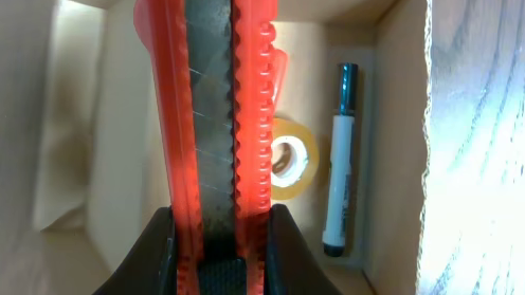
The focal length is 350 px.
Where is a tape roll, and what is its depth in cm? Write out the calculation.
Position in the image: (292, 173)
Edges: (295, 123), (295, 196)
Apparent size = 196 − 123 = 73 px
Physical size ≈ 5.5 cm
Depth = focal length × physical size ÷ apparent size = 350 × 5.5 ÷ 73 = 26.4 cm
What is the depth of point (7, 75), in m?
0.331
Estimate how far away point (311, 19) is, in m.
0.260
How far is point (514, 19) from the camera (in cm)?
24.3
